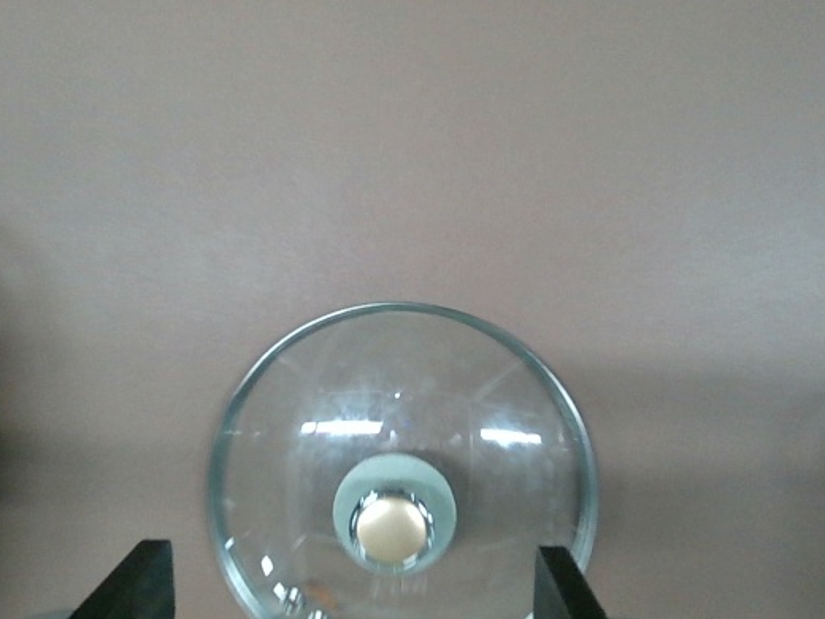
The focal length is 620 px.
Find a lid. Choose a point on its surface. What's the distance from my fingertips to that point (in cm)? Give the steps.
Where the fingertips would meet: pixel (355, 579), depth ≈ 16.4 cm
Lid: pixel (357, 403), depth ≈ 38.3 cm
Ahead = object depth − fingertip depth = 38.3 − 16.4 = 21.9 cm
Right of the fingertips ≈ -1.2 cm
Down from the fingertips ≈ -2.7 cm
Straight-line distance = √(ahead² + right² + down²) = √(21.9² + (-1.2)² + (-2.7)²) = 22.1 cm
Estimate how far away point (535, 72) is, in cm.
36.7
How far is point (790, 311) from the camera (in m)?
0.37
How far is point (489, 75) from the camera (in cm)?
36.8
